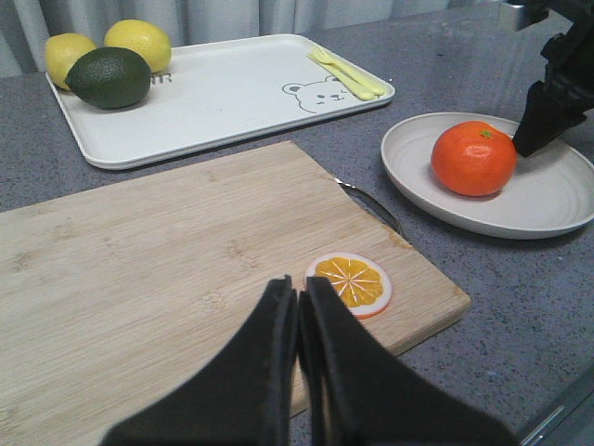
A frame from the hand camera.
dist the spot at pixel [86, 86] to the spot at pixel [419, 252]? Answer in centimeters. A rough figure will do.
I'd say 38 cm.
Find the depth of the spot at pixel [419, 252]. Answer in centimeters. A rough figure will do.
The depth is 36 cm.
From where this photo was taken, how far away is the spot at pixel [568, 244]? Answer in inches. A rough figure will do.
It's roughly 15 in from the lens.
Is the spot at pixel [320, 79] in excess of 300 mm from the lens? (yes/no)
Yes
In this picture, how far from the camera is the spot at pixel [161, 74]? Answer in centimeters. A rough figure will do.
The depth is 61 cm.
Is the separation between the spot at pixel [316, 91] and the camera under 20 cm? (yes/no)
No
